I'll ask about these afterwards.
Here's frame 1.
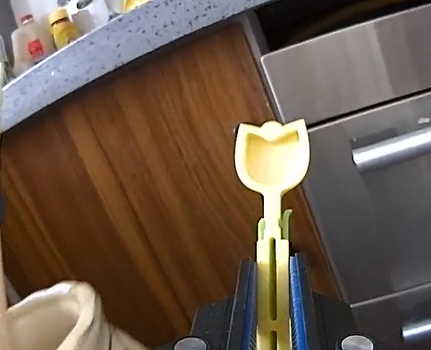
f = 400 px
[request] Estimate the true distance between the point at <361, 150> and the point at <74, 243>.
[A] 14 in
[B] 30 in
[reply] A
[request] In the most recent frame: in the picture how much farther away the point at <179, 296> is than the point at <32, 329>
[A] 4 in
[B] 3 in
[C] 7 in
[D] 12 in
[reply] D
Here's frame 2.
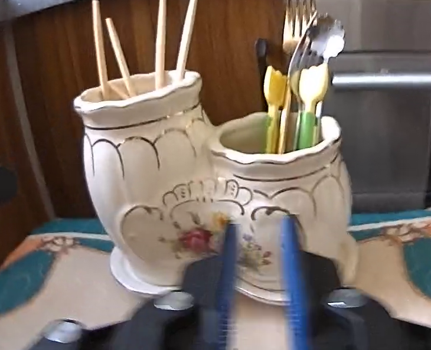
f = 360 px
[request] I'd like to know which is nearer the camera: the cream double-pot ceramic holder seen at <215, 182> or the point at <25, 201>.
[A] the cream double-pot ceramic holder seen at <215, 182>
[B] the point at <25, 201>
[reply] A
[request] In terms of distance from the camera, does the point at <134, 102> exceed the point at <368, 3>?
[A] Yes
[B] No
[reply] B
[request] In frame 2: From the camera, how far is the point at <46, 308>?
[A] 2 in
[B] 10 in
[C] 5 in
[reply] B
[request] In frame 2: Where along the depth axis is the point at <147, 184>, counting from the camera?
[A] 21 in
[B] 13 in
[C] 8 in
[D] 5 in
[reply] C
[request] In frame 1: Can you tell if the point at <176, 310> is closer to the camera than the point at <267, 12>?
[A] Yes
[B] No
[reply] B
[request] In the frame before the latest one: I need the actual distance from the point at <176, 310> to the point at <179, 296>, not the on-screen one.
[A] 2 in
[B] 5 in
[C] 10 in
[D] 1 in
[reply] D
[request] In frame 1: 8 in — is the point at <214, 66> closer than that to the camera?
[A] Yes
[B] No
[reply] B
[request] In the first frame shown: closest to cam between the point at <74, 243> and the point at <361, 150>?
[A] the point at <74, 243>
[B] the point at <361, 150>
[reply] B
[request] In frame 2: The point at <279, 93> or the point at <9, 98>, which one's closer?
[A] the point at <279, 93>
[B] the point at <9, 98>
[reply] A
